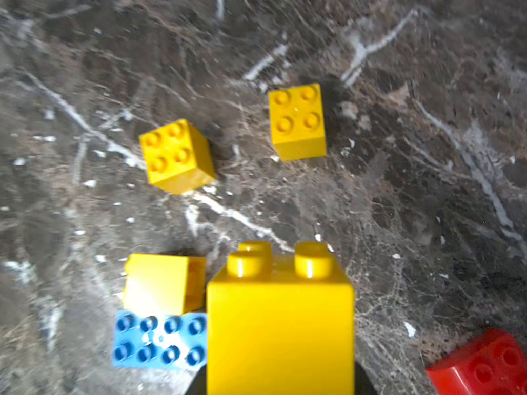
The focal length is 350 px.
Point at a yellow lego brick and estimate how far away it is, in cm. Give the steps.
Position in the image: (280, 300)
Endpoints: (208, 358), (353, 358)
Apparent size = 353 − 208 = 145 px
Real size ≈ 3.1 cm
Distance = focal length × real size / apparent size = 350 × 3.1 / 145 = 7.5 cm
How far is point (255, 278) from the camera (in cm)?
7.7
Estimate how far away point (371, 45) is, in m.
0.246
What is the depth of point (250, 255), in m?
0.079
